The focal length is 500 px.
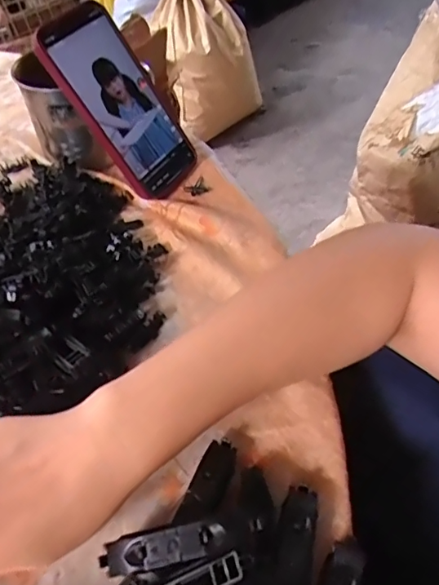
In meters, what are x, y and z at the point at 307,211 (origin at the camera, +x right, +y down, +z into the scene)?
(0.238, -0.220, 1.338)

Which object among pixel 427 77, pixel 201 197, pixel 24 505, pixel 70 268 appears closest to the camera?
pixel 24 505

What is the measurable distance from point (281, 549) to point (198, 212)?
10.31 inches

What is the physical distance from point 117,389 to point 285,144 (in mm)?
1275

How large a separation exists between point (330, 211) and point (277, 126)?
14.50 inches

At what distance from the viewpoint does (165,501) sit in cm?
28.7

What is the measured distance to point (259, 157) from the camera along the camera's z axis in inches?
57.82

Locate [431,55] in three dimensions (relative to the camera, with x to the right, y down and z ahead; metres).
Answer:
(0.352, -0.395, 0.812)

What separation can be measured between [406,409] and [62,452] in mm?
245

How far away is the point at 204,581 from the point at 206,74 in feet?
4.171

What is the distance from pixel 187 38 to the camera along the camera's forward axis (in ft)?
4.083

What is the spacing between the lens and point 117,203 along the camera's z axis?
0.438 metres

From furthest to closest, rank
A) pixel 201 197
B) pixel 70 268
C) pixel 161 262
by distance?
pixel 201 197 → pixel 161 262 → pixel 70 268

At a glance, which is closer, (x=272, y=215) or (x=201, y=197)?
(x=201, y=197)

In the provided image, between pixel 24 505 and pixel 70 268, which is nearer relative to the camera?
pixel 24 505

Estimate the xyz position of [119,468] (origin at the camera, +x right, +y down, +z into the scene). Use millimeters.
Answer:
(-48, 85, 241)

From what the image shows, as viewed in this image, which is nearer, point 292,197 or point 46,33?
point 46,33

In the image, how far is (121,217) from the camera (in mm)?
434

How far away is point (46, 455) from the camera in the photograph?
0.778ft

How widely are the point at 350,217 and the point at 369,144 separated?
0.798 feet

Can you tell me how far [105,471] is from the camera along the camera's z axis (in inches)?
9.45

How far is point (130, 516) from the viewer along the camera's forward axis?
11.10 inches

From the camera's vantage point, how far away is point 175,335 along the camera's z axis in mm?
359
